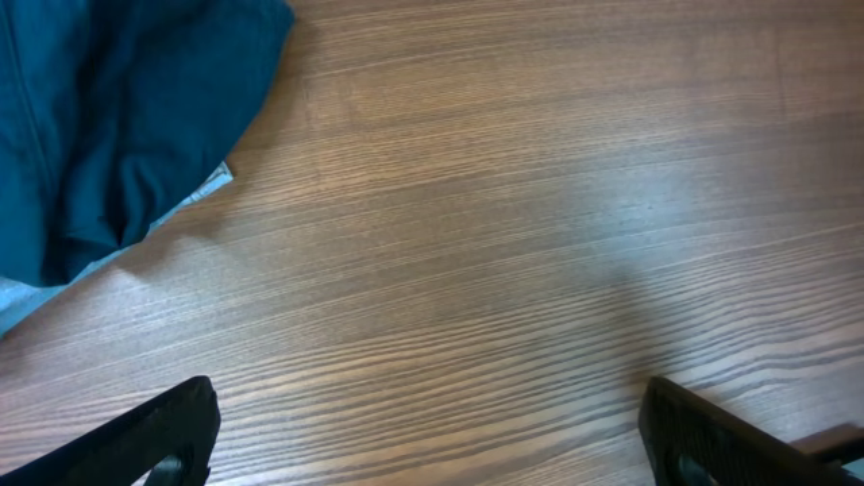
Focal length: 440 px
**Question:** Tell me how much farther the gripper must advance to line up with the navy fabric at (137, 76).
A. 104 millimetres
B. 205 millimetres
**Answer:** B

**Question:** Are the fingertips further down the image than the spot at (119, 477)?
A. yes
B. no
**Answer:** B

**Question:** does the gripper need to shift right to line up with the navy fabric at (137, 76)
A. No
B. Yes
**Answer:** A

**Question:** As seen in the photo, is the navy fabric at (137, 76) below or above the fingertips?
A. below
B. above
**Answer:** B

